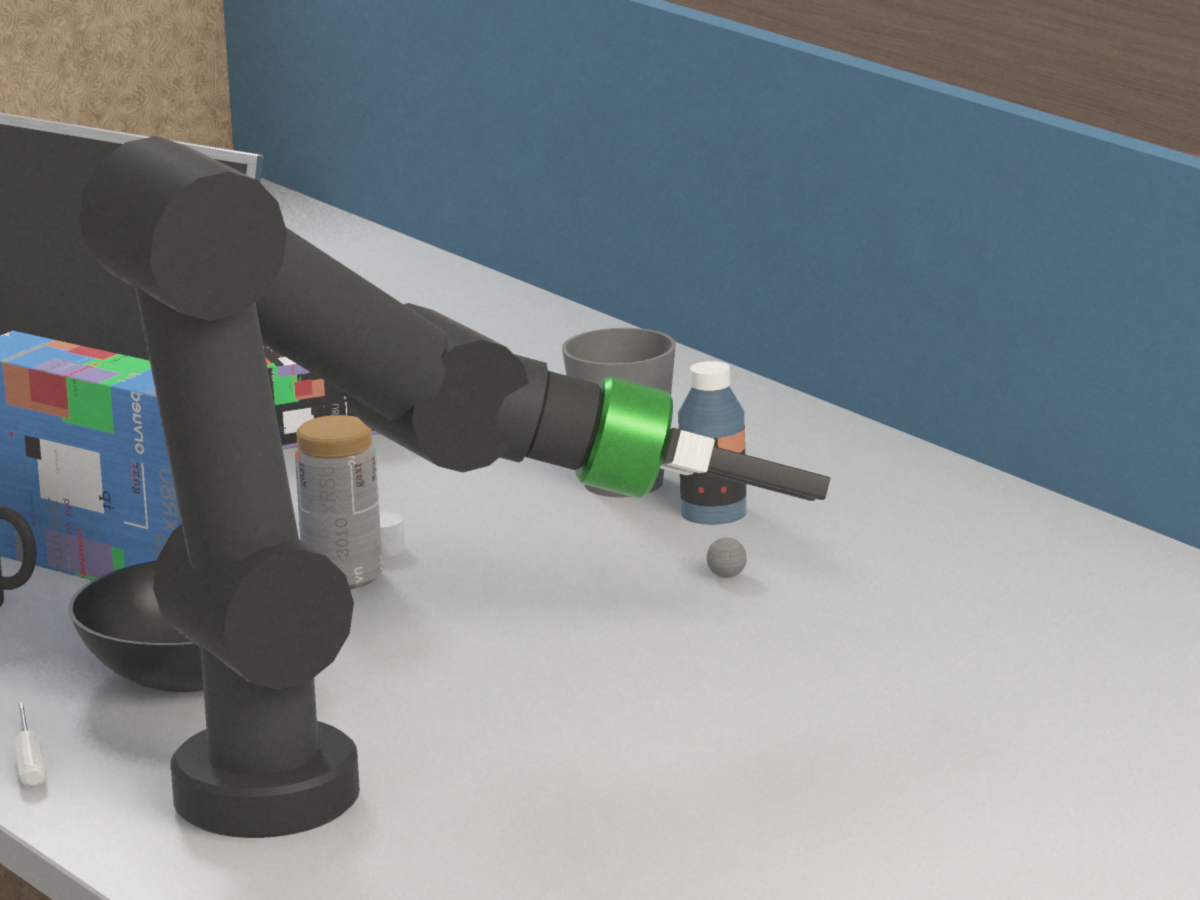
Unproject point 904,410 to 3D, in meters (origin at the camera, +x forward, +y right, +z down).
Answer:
(3.337, 0.245, -0.032)

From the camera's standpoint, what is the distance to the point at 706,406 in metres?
3.140

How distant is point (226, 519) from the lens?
261.6 cm

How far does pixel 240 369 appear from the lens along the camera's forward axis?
2583 mm

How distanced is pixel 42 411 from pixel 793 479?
1.924ft

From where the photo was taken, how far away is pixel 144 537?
10.022ft

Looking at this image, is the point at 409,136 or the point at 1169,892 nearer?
the point at 1169,892

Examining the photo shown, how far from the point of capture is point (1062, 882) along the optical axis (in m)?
2.572

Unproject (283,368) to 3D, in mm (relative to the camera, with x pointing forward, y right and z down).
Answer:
(3334, -254, -65)

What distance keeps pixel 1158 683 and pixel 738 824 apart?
14.12 inches

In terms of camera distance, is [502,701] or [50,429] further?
[50,429]

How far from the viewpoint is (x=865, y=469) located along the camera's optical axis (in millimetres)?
3267

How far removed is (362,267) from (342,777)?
118.3 centimetres

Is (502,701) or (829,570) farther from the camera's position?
(829,570)

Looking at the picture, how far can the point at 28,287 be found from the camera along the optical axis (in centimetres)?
351.5

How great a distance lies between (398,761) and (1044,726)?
0.435 metres

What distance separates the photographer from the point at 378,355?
272.9cm
